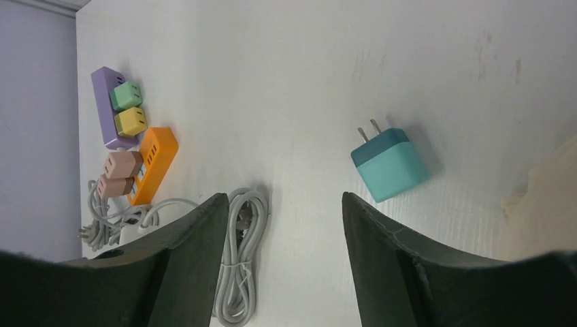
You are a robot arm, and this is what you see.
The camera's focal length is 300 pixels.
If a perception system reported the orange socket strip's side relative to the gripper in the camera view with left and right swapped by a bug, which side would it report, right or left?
Right.
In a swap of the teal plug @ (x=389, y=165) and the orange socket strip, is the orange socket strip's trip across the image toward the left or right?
Right.
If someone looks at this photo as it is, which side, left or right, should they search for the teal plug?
Right.
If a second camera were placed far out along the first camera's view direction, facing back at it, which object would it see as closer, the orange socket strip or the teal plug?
The orange socket strip.
